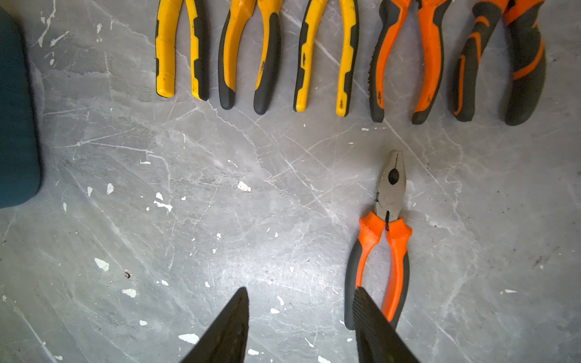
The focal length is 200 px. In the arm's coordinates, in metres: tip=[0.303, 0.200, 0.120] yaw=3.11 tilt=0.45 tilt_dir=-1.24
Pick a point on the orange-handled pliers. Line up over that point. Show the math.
Orange-handled pliers: at (386, 218)
Spot straight below the gripper: (315, 231)
Error right in the picture ~ 0.063 m
Error up in the picture ~ 0.017 m
Picture right, in the arm's axes = (cos(yaw), sin(yaw)) = (cos(3.11), sin(3.11)) = (-1.000, 0.032)
Picture up, in the arm's axes = (-sin(yaw), cos(yaw)) = (-0.032, -1.000)
Move = error right * picture right + error up * picture up = 0.063 * (-1.000, 0.032) + 0.017 * (-0.032, -1.000) = (-0.064, -0.015) m
New position = tip + move = (0.303, 0.200) + (-0.064, -0.015) = (0.239, 0.185) m
Distance to move = sqrt((-0.064)**2 + (-0.015)**2) = 0.066 m
Lined up before the move (within 0.02 m)? 0.066 >= 0.02, so no
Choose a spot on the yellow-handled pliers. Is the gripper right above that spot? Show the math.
Yellow-handled pliers: at (346, 71)
Spot straight below the gripper: (315, 231)
Error right in the picture ~ 0.026 m
Error up in the picture ~ 0.137 m
Picture right, in the arm's axes = (cos(yaw), sin(yaw)) = (cos(3.11), sin(3.11)) = (-1.000, 0.032)
Picture up, in the arm's axes = (-sin(yaw), cos(yaw)) = (-0.032, -1.000)
Move = error right * picture right + error up * picture up = 0.026 * (-1.000, 0.032) + 0.137 * (-0.032, -1.000) = (-0.030, -0.136) m
New position = tip + move = (0.303, 0.200) + (-0.030, -0.136) = (0.273, 0.064) m
Distance to move = sqrt((-0.030)**2 + (-0.136)**2) = 0.139 m
Lined up (within 0.02 m)? 0.139 >= 0.02, so no
